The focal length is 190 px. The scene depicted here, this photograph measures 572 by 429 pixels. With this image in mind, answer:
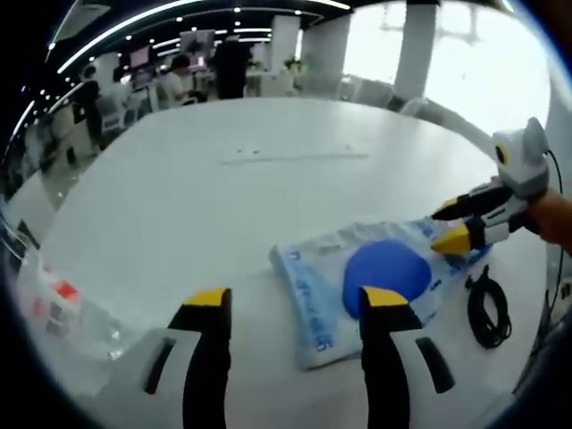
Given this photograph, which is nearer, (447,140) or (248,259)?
(248,259)

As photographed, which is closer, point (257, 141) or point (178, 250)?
point (178, 250)

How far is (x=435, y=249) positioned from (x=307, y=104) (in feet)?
2.42

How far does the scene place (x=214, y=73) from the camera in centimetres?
181.1

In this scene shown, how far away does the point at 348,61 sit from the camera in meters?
3.13

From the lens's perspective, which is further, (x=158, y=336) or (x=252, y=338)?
(x=252, y=338)

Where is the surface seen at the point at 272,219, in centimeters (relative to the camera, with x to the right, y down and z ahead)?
(-2.4, 1.2, 21.7)

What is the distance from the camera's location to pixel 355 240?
185 mm

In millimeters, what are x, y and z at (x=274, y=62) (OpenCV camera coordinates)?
(-522, -4142, 4139)

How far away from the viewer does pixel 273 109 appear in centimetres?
59.5

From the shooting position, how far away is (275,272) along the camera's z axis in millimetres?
168

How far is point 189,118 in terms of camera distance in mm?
521

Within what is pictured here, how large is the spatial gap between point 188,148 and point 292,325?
0.38 metres

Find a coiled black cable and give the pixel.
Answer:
[487,308]

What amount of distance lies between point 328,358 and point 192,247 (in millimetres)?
165

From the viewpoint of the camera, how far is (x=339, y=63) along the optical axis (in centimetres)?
345.2

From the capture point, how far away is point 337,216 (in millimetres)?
229

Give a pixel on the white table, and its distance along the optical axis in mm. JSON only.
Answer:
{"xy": [250, 188], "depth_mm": 257}

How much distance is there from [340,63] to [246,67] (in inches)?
112.25
